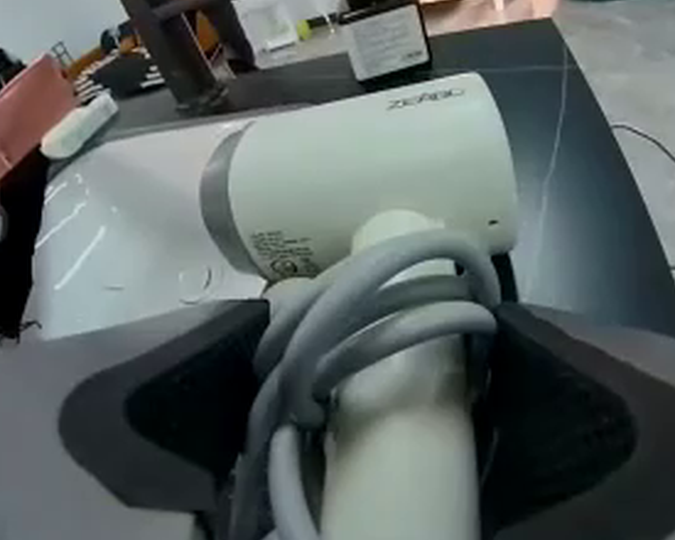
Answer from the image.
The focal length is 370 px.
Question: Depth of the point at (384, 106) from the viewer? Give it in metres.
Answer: 0.107m

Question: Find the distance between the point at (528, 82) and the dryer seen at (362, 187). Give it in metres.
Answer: 0.209m

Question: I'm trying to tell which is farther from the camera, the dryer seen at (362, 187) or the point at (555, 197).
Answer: the point at (555, 197)

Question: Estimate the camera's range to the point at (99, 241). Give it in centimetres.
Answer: 33.0cm

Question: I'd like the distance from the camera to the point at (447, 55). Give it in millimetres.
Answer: 276mm

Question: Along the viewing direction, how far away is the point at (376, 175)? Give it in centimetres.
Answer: 10.6cm

